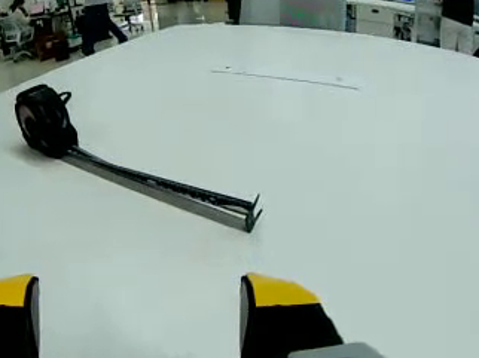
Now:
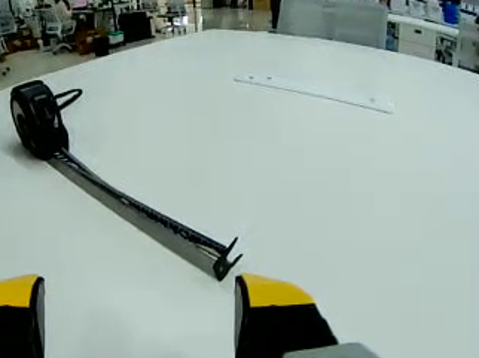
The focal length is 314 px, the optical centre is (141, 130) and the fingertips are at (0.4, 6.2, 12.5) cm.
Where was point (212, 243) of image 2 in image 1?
[240, 201]
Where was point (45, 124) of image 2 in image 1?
[55, 123]
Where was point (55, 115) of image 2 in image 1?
[64, 115]
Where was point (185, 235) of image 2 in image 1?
[213, 200]
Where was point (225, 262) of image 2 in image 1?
[251, 216]
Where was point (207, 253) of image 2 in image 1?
[234, 212]
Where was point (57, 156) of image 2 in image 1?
[70, 153]
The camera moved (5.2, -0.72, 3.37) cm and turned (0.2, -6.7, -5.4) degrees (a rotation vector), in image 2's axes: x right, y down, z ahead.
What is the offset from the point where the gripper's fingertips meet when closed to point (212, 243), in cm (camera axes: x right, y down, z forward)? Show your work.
Same point in image 1: (240, 201)
Lens distortion: small
With the camera's turn undone = (240, 201) rotated by (-0.2, 6.7, 5.4) degrees = (274, 217)
Shift in x = 274 - 212 = 62 px
Pixels from centre = 274 - 141 = 133 px
Depth = (focal length * move right - pixels from centre * move ahead) / shift = (314 * 5.2 - 133 * 3.37) / 62 = (1632.8 - 448.21) / 62 = 1184.59 / 62 = 19.1 cm
Right of the camera: about 4.6 cm
Down from the camera: about 7.3 cm
From the fingertips = (right, down, depth) - fingertips = (4.6, 7.3, 19.1) - (0.4, 6.2, 12.5) = (4.2, 1.1, 6.6) cm
Would the fingertips close on that exact spot? no
